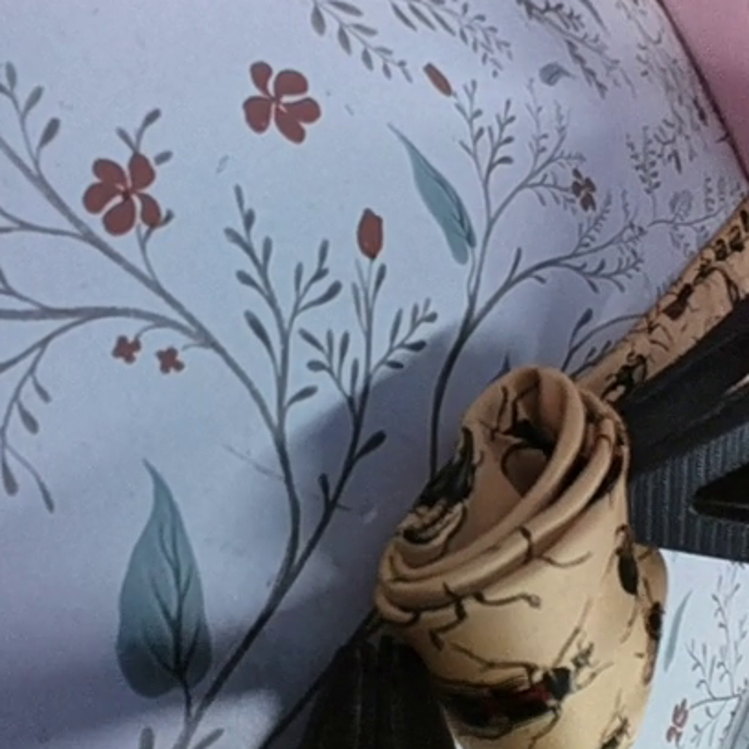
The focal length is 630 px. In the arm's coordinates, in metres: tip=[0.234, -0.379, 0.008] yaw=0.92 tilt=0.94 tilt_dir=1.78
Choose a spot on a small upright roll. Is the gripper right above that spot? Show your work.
Small upright roll: at (529, 565)
Where the gripper would land: (377, 669)
Offset right in the image ≈ 0.002 m
Offset up in the image ≈ 0.020 m
Image right, in the arm's axes = (cos(yaw), sin(yaw)) = (cos(0.92), sin(0.92)) = (0.606, 0.796)
Image up, in the arm's axes = (-sin(yaw), cos(yaw)) = (-0.796, 0.606)
Move = offset right × image right + offset up × image up = 0.002 × (0.606, 0.796) + 0.020 × (-0.796, 0.606) = (-0.015, 0.014) m
Target = tip + move = (0.234, -0.379) + (-0.015, 0.014) = (0.219, -0.365) m
Length of the move = √((-0.015)² + 0.014²) = 0.021 m
Lined up (within 0.02 m)? 0.021 ≥ 0.02, so no
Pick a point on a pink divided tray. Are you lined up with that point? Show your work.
Pink divided tray: at (713, 48)
Where the gripper would land: (377, 669)
Offset right in the image ≈ 0.237 m
Offset up in the image ≈ 0.256 m
Image right, in the arm's axes = (cos(yaw), sin(yaw)) = (cos(0.92), sin(0.92)) = (0.606, 0.796)
Image up, in the arm's axes = (-sin(yaw), cos(yaw)) = (-0.796, 0.606)
Move = offset right × image right + offset up × image up = 0.237 × (0.606, 0.796) + 0.256 × (-0.796, 0.606) = (-0.060, 0.344) m
Target = tip + move = (0.234, -0.379) + (-0.060, 0.344) = (0.174, -0.035) m
Length of the move = √((-0.060)² + 0.344²) = 0.349 m
Lined up (within 0.02 m)? 0.349 ≥ 0.02, so no
